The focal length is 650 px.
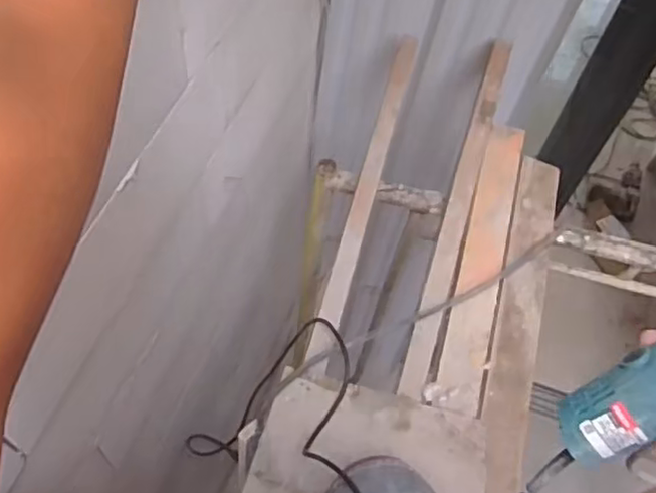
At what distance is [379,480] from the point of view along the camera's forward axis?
76.2 cm

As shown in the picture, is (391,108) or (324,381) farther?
(391,108)

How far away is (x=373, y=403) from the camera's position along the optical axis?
0.972 m

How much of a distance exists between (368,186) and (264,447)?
0.499 m

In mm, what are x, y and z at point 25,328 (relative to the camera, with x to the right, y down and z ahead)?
(-100, 27, 211)

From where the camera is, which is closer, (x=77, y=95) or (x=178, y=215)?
(x=77, y=95)

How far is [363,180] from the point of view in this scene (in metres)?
1.195

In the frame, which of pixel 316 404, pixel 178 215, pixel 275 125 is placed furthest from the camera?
pixel 275 125

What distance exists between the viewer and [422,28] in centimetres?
145.2

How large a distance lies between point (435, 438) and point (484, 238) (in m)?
0.366

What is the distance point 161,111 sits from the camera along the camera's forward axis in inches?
33.38

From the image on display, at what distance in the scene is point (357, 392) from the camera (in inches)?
38.24

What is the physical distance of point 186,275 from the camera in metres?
1.201

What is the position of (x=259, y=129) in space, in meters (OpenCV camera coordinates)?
(-0.139, -0.239, 1.324)

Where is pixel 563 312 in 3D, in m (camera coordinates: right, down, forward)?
(0.906, 0.254, 2.559)

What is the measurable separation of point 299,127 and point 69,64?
4.890 ft

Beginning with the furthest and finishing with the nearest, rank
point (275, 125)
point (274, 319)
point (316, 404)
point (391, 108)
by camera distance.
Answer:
point (274, 319), point (275, 125), point (391, 108), point (316, 404)

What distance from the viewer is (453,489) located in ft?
3.003

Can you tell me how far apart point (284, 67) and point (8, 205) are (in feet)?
3.947

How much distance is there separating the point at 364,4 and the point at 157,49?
801 millimetres

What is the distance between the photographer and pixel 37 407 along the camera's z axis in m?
0.785

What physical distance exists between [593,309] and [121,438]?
1876 millimetres

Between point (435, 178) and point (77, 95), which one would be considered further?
point (435, 178)
